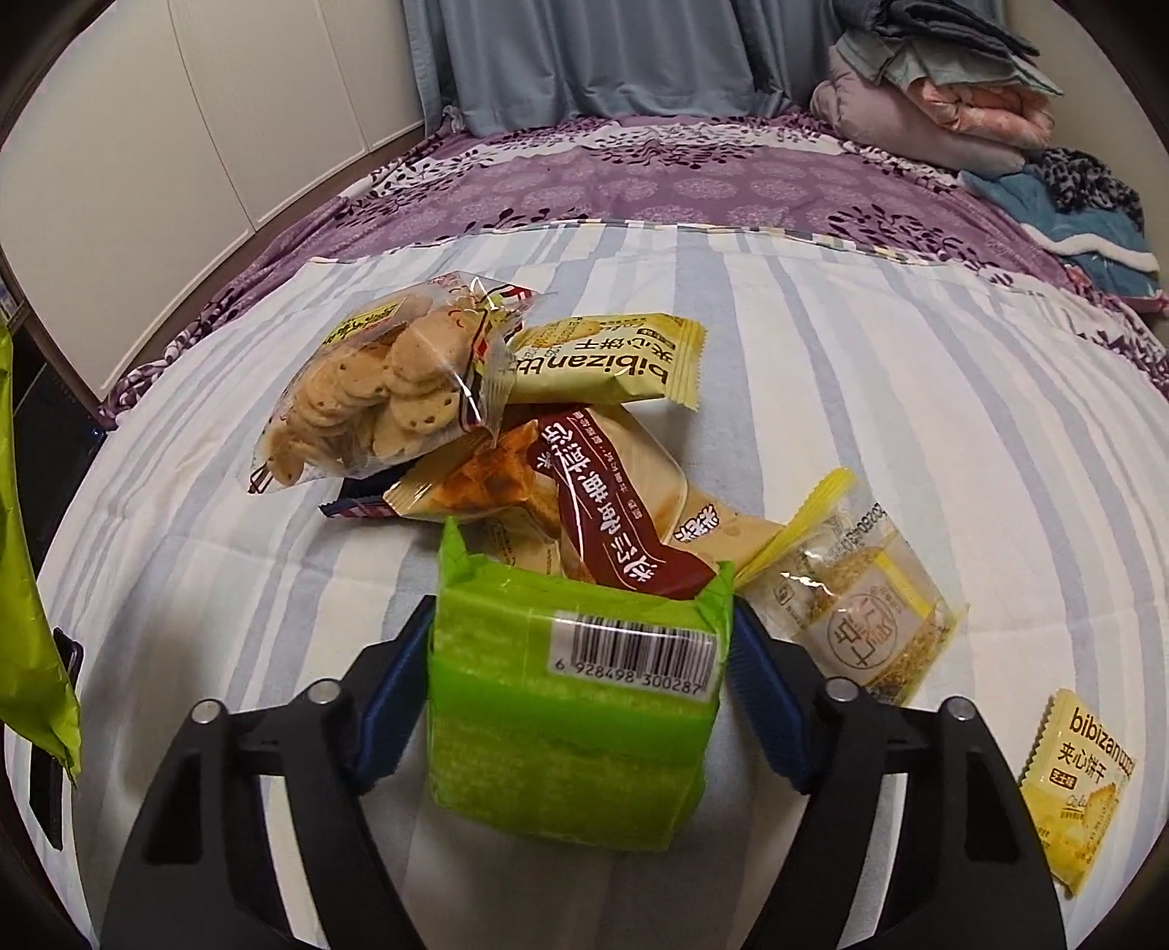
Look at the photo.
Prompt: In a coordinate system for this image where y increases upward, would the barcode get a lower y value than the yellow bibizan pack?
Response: Yes.

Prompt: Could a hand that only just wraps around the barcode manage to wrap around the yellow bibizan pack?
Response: No.

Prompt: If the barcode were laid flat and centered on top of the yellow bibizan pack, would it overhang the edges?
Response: No.

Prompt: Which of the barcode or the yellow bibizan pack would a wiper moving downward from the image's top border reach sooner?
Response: The yellow bibizan pack.

